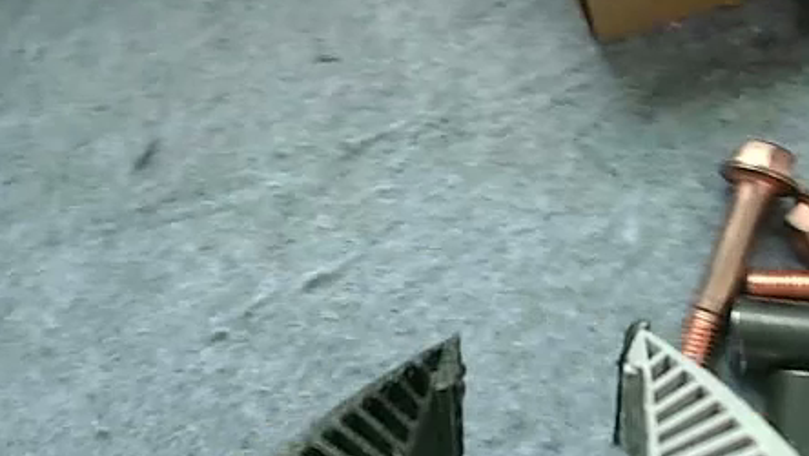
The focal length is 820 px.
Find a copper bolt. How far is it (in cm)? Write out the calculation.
Pixel: (758, 174)
Opposite edges: (683, 325), (775, 145)
Size in the image = √((775 − 683)² + (325 − 145)²) = 202 px
True size ≈ 5.1 cm
Distance from the camera = focal length × true size ÷ size in the image = 820 × 5.1 ÷ 202 = 20.7 cm
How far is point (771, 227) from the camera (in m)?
0.215
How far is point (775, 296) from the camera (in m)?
0.203
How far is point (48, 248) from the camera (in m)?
0.274
